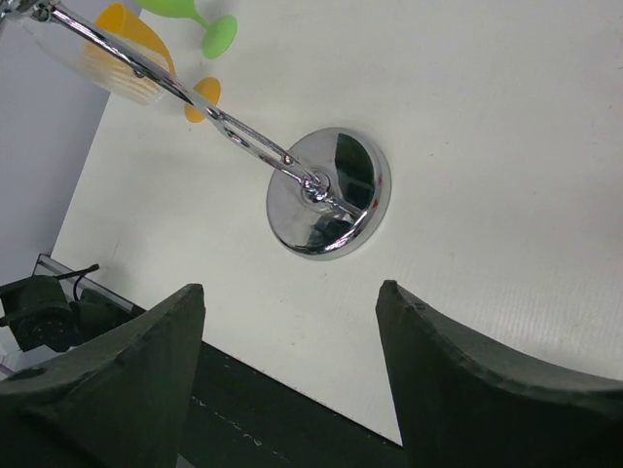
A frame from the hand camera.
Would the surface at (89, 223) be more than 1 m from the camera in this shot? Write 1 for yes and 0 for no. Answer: 0
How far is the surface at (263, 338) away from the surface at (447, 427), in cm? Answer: 39.6 cm
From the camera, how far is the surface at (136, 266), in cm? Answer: 62.5 cm
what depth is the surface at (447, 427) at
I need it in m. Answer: 0.084 m
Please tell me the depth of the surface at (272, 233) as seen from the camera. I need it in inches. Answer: 19.5 in
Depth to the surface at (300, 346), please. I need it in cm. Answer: 43.6 cm
